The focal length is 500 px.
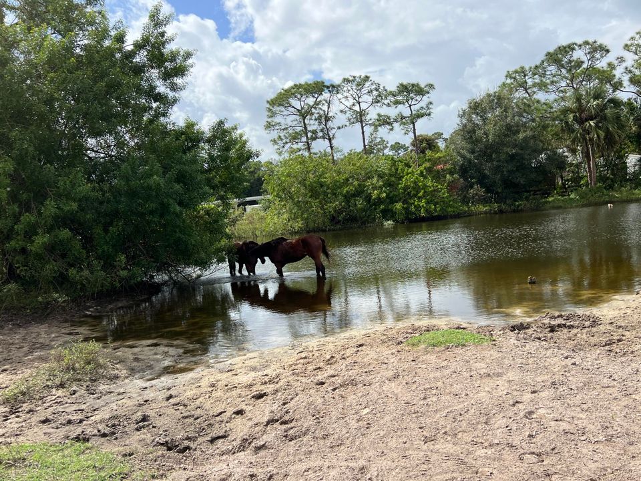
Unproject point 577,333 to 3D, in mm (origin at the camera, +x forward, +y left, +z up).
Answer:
(6938, -3555, -1290)

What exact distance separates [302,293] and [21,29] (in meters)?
9.52

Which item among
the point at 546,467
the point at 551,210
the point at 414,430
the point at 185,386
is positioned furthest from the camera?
the point at 551,210

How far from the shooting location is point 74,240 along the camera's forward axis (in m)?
12.0

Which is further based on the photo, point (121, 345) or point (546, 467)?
point (121, 345)

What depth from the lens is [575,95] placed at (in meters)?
43.2

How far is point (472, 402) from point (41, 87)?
1225 cm

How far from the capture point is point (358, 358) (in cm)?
653

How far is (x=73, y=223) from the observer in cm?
1273

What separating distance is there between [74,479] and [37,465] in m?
0.51

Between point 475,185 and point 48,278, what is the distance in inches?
1512

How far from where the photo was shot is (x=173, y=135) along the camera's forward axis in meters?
14.8

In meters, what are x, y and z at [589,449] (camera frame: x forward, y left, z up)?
(3.57, -1.92, -1.49)

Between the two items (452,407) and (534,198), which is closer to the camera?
(452,407)

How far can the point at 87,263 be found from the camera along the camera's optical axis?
12.6 m

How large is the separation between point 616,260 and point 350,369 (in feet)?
38.2

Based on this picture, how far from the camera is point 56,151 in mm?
12742

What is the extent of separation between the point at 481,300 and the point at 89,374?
7582mm

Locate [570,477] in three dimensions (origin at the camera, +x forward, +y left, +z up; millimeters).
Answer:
(3289, -1642, -1554)

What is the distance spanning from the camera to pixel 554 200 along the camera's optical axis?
4250 cm

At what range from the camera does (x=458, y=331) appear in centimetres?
704

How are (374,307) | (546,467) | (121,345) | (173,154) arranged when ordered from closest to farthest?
(546,467)
(121,345)
(374,307)
(173,154)
